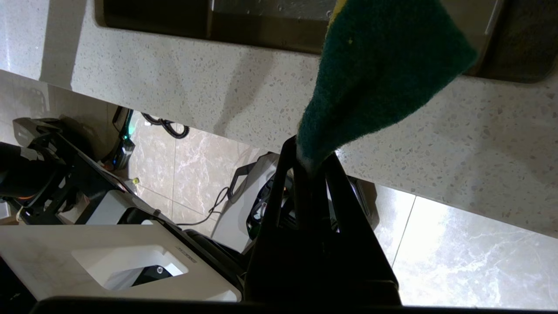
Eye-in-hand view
[INFO] depth order the spot at pixel <111, 165> vs the spot at pixel <78, 235> - farther: The spot at pixel <111, 165>.
[INFO] depth order the spot at pixel <445, 149> vs the spot at pixel <406, 255> - farther: The spot at pixel <406, 255>.
[INFO] depth order the spot at pixel <43, 242> vs the spot at pixel <397, 210> - farther: The spot at pixel <397, 210>.
[INFO] the spot at pixel <406, 255> to the spot at pixel <445, 149> straight line: 103 cm.
[INFO] viewer distance to the spot at pixel <427, 214>: 105 cm.
